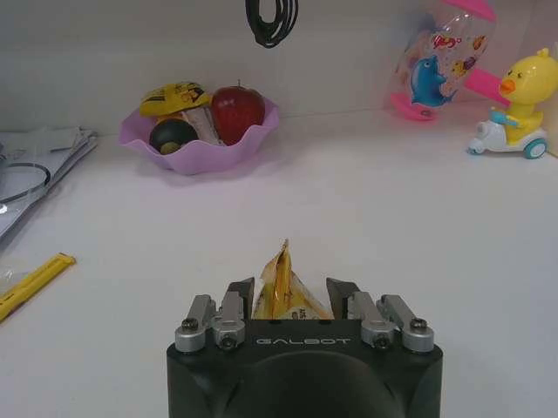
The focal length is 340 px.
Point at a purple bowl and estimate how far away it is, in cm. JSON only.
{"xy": [202, 151], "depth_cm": 39.5}
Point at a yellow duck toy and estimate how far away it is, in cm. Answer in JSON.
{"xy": [516, 106], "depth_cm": 40.8}
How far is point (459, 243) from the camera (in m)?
0.315
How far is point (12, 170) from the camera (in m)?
0.424
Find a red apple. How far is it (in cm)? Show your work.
Pixel: (237, 108)
Opposite edges: (212, 120), (265, 106)
Apparent size = sqrt((265 - 212)^2 + (120 - 106)^2) = 55 px
Actual size: about 7.4 cm
Distance from the camera = focal length * actual size / apparent size = 340 * 7.4 / 55 = 45.7 cm
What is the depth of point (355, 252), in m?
0.311
